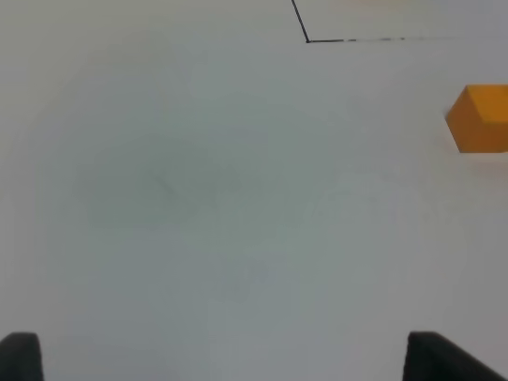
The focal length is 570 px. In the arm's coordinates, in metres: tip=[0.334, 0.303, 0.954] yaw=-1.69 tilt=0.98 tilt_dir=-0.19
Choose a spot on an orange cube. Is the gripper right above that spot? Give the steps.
Orange cube: at (480, 121)
Spot straight below the gripper: below the picture
Offset right in the picture ≈ 0.220 m
Offset up in the picture ≈ 0.250 m
Picture right, in the arm's axes = (cos(yaw), sin(yaw)) = (cos(-1.69), sin(-1.69)) = (-0.119, -0.993)
Picture up, in the arm's axes = (-sin(yaw), cos(yaw)) = (0.993, -0.119)
Move = offset right * picture right + offset up * picture up = 0.220 * (-0.119, -0.993) + 0.250 * (0.993, -0.119) = (0.222, -0.248) m
New position = tip + move = (0.334, 0.303) + (0.222, -0.248) = (0.556, 0.055) m
Distance to move = sqrt(0.222^2 + (-0.248)^2) = 0.333 m
Lined up (within 0.02 m)? 0.333 >= 0.02, so no
